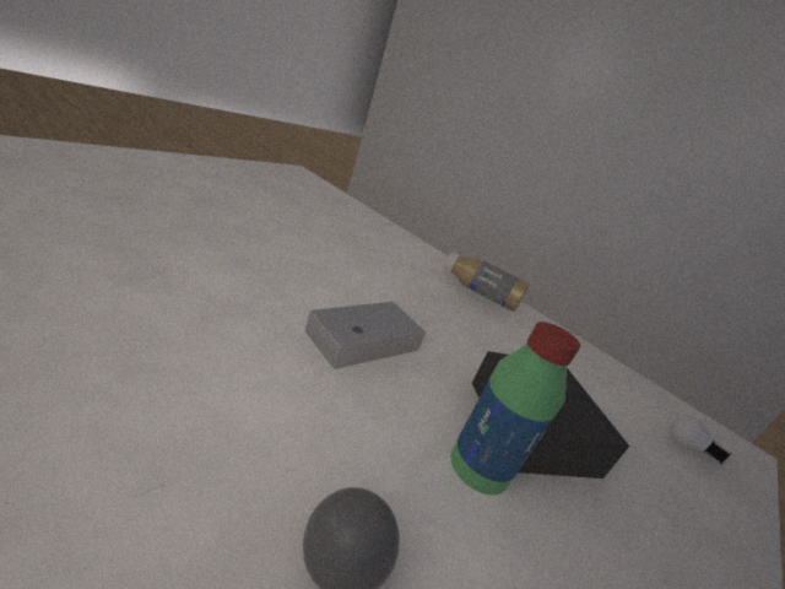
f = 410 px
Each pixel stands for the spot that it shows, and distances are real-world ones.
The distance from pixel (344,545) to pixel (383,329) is 23 cm.
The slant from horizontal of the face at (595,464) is 90 deg.
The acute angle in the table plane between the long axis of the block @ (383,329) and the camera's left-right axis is 38 deg.
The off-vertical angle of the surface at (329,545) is 38 deg.
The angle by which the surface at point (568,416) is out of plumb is 90 deg.
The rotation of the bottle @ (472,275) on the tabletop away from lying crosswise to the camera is 31 deg.
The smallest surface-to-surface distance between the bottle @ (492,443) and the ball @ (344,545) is 9 cm.
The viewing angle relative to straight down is 64 deg.
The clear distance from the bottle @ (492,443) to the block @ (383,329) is 11 cm.
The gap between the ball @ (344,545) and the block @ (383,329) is 14 cm.
